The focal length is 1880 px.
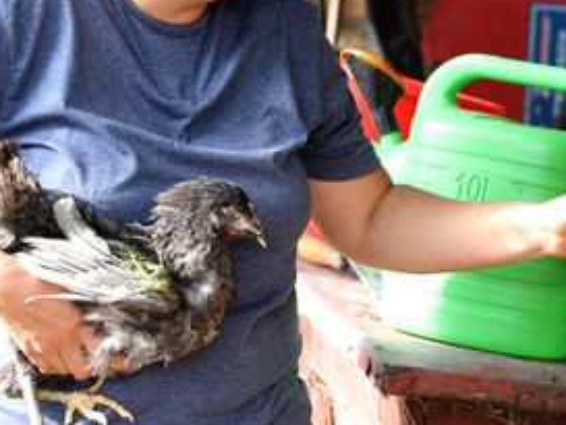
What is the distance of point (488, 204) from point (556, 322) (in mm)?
384

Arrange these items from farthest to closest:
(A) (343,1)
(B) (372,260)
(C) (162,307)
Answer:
1. (A) (343,1)
2. (B) (372,260)
3. (C) (162,307)

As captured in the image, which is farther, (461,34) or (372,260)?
(461,34)

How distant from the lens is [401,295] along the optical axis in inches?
120

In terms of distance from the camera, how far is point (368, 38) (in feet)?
15.7

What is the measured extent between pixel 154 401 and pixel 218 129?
0.35 m

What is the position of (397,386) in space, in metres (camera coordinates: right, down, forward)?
(0.17, 0.26, 2.80)

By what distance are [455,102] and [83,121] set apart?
3.01 feet

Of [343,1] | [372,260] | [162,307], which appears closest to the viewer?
[162,307]

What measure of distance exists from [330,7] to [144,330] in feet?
8.33

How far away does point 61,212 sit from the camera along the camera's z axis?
2248mm

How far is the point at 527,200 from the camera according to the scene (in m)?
2.82

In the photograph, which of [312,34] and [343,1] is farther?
[343,1]

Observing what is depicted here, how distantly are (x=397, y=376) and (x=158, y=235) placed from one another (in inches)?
25.7

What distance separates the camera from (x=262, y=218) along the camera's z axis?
2.34 metres

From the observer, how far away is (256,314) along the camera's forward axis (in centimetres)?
239

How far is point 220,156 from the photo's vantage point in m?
2.32

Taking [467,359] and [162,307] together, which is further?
[467,359]

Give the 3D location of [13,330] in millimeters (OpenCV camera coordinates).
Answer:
(-313, 138, 2214)

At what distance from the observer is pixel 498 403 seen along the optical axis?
2.84 metres

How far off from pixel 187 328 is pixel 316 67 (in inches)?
17.1

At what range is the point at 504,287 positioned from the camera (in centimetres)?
289

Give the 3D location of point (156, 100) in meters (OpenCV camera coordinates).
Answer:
(-0.16, -0.14, 2.33)
